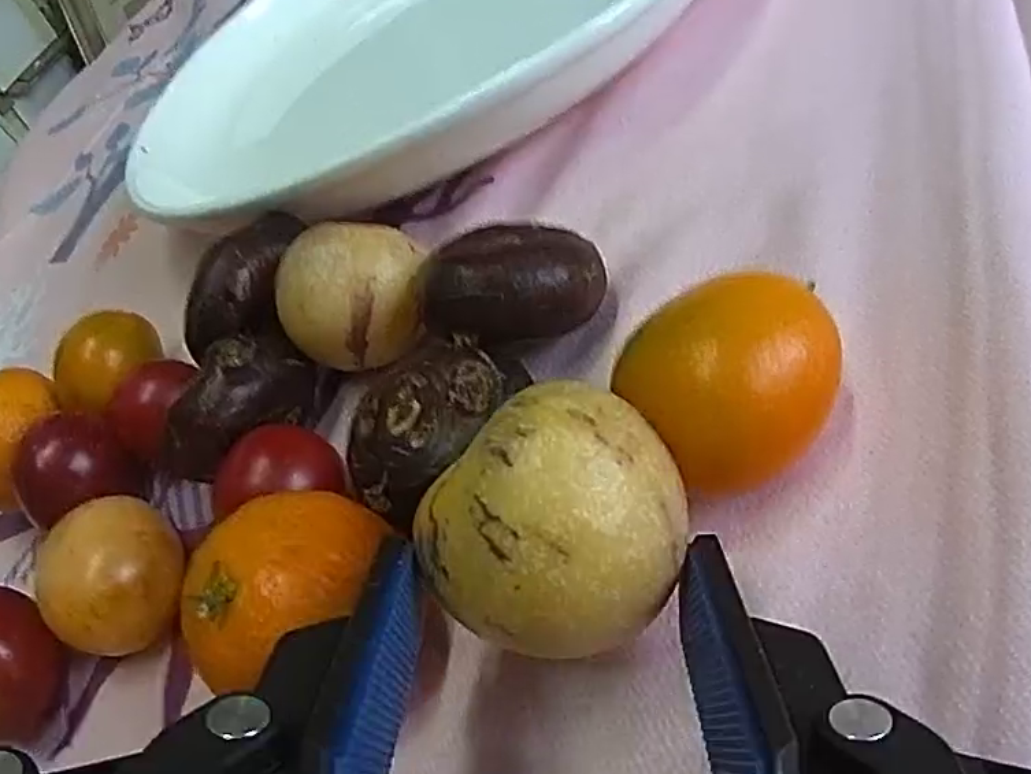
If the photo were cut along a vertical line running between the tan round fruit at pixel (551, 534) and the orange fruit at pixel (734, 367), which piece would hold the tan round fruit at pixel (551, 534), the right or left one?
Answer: left
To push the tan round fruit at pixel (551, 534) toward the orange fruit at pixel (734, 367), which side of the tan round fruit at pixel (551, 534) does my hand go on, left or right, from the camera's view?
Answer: left
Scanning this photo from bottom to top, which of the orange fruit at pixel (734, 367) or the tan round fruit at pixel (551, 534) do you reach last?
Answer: the orange fruit
